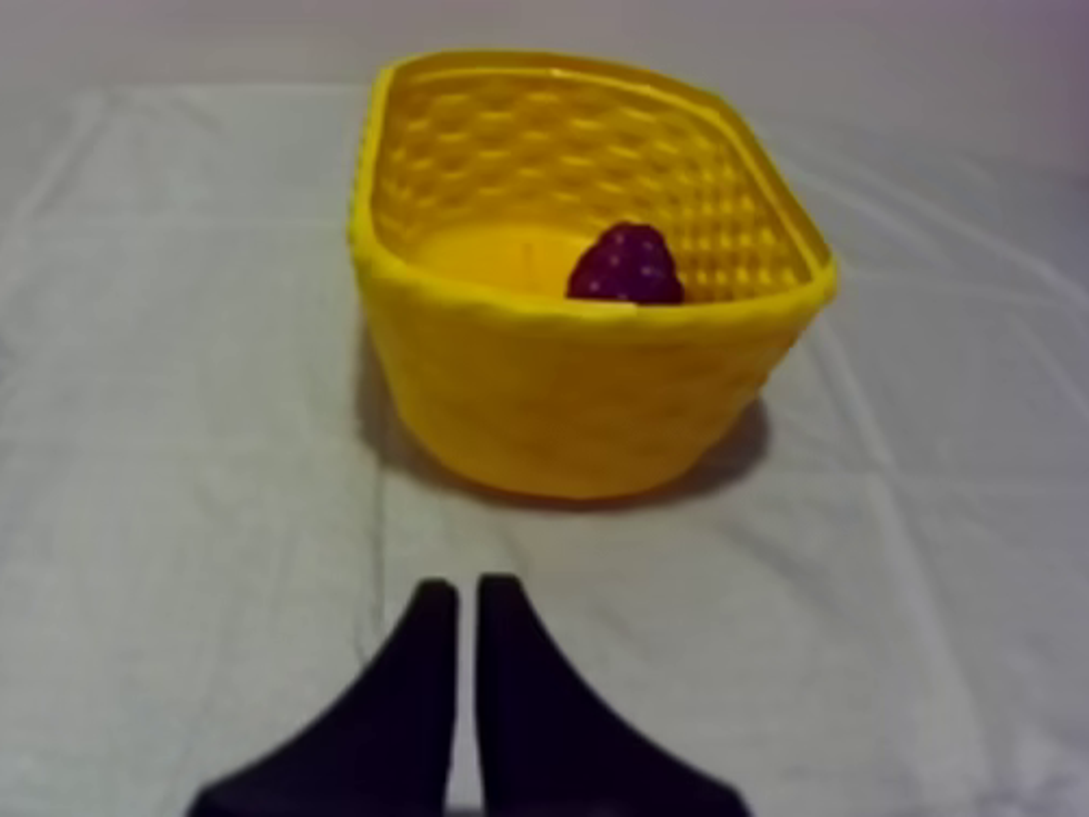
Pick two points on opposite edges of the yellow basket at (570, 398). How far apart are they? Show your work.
Physical size ≈ 15.6 cm
Edge pixels: (353, 247), (814, 313)
Size in pixels = √((814 − 353)² + (313 − 247)²) = 466 px
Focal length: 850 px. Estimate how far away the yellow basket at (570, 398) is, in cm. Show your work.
Distance = focal length × physical size ÷ size in pixels = 850 × 15.6 ÷ 466 = 28.5 cm
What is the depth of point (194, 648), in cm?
27.5
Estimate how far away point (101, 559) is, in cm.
29.7
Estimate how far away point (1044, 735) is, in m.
0.27
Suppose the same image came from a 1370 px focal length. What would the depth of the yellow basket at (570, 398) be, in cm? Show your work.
Distance = focal length × physical size ÷ size in pixels = 1370 × 15.6 ÷ 466 = 45.9 cm
